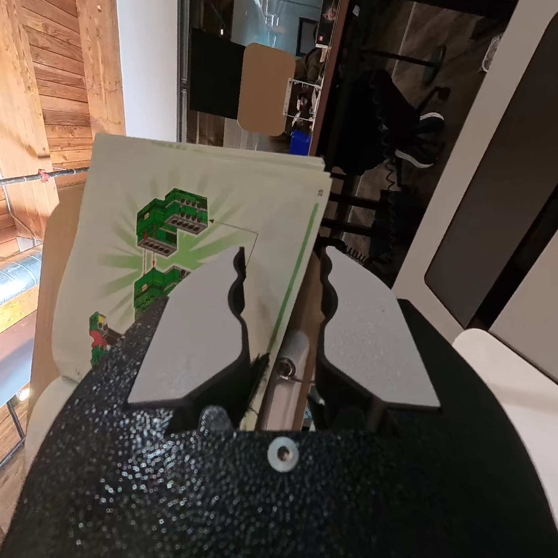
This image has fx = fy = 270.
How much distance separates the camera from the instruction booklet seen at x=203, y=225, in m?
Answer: 0.171 meters.
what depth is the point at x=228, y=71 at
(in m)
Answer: 1.139 meters.
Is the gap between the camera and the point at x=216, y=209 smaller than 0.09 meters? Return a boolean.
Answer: False
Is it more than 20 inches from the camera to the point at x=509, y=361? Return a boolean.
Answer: False
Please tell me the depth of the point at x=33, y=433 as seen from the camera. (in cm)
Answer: 20.7 centimeters.
